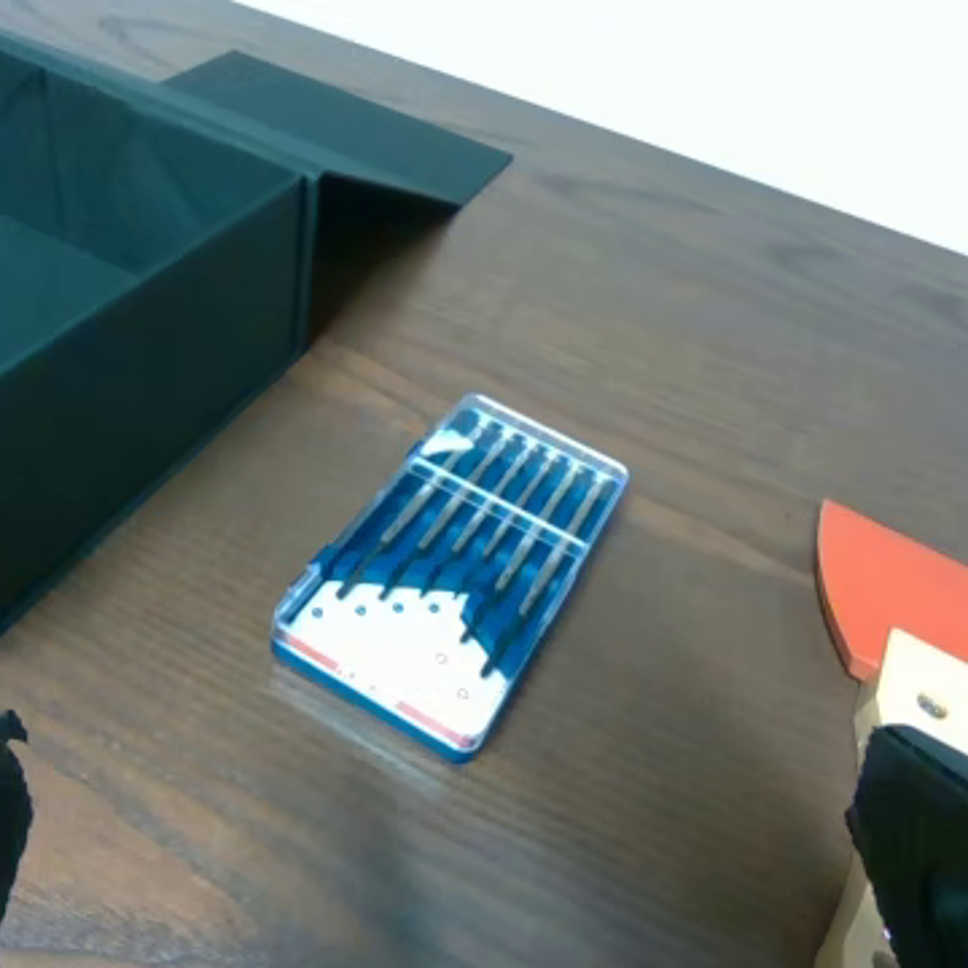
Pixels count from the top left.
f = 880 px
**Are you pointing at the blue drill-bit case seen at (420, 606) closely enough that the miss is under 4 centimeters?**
No.

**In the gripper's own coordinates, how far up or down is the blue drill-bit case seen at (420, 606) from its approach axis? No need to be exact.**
Down by 8 centimeters.

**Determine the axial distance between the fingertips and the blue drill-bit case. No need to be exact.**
~16 centimeters.

